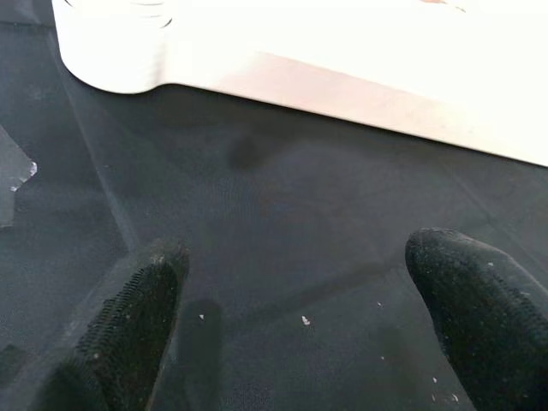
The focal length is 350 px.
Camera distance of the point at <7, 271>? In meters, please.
0.131
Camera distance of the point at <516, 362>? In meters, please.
0.064
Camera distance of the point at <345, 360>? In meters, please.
0.163
